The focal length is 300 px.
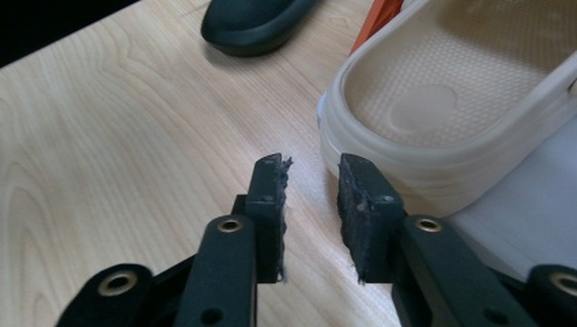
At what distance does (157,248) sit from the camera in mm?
170

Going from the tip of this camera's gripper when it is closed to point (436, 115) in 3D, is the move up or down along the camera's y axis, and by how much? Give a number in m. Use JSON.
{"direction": "up", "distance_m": 0.029}

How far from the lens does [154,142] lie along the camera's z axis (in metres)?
0.214

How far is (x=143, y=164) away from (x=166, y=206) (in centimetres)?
4.2

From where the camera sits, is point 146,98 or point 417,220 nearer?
point 417,220

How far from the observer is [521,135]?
11.3 cm

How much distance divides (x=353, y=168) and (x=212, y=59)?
203mm

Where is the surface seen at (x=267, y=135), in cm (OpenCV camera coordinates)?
(-1.4, -1.9, 20.2)

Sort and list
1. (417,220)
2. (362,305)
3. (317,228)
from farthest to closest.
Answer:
(317,228) → (362,305) → (417,220)

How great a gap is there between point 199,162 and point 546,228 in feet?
0.632

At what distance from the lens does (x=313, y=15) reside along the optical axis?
10.61 inches

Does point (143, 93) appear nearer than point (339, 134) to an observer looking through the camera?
No

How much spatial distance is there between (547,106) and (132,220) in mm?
214

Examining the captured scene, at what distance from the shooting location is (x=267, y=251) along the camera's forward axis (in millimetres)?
79

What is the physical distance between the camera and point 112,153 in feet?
0.702

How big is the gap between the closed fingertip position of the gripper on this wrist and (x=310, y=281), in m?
0.064

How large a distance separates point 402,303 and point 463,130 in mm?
89

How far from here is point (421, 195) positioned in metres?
0.118

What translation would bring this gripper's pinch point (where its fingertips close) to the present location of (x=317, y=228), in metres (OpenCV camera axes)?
(0.008, 0.029, 0.050)

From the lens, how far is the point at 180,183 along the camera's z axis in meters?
0.191

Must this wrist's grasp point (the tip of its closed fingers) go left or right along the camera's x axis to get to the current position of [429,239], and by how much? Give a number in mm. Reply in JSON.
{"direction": "right", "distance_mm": 23}

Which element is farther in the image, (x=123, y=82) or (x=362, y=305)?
(x=123, y=82)

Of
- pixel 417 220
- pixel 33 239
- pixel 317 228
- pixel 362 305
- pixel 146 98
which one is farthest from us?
pixel 146 98

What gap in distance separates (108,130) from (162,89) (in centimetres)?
5.3

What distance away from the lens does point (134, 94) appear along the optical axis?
24.6 centimetres

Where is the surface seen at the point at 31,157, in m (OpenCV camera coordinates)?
(-0.195, -0.004, 0.224)

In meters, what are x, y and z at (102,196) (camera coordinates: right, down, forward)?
(-0.122, 0.022, 0.195)
